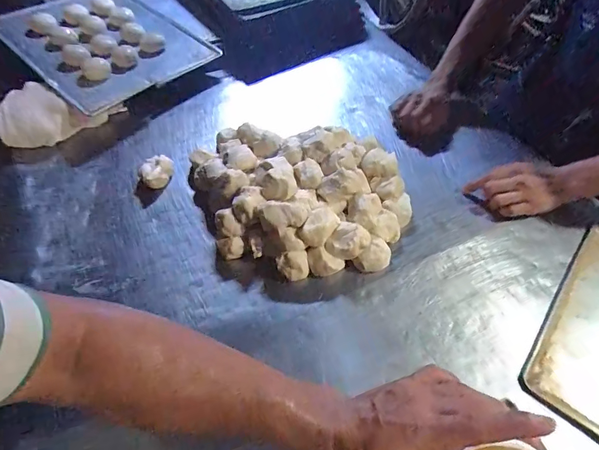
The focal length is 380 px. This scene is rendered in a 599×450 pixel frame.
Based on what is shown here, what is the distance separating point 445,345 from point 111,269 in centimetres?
48.9

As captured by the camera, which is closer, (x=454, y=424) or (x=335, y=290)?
(x=454, y=424)

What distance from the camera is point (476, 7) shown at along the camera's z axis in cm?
68.7

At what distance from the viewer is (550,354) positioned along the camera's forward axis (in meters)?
0.489

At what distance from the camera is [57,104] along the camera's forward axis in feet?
2.286

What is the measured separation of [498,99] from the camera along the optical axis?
0.729 m

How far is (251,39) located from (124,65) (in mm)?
304

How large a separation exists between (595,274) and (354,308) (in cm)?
35.0

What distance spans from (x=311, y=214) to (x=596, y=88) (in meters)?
0.602

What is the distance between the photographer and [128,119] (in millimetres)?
757

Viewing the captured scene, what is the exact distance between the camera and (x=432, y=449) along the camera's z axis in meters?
0.294

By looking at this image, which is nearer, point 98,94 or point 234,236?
point 234,236

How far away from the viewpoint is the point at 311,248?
1.734ft

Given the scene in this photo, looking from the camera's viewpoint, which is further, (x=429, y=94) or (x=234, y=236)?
(x=429, y=94)

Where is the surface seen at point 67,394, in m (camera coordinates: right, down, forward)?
(-0.176, 0.128, 0.286)

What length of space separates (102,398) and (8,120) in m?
0.608

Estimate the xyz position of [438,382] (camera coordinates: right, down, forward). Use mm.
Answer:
(125, 142, 341)

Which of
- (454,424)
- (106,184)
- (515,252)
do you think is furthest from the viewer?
(106,184)

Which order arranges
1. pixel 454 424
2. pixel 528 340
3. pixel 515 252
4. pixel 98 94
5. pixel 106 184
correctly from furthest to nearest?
pixel 98 94, pixel 106 184, pixel 515 252, pixel 528 340, pixel 454 424

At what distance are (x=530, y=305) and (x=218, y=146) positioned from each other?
563 mm

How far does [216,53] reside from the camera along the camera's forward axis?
81.2 centimetres

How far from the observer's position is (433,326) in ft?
1.669

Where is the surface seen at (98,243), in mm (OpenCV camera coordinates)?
(-320, 30, 601)
